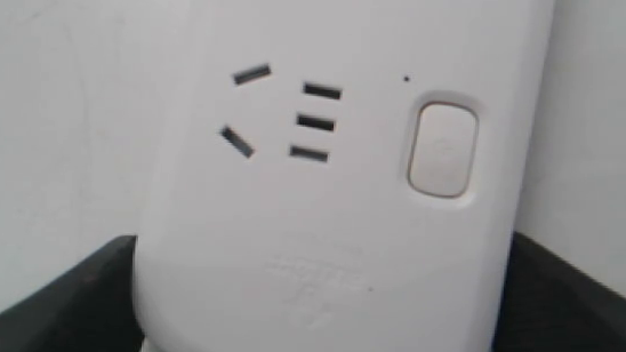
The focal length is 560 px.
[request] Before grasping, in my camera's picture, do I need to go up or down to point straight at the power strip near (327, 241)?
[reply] Up
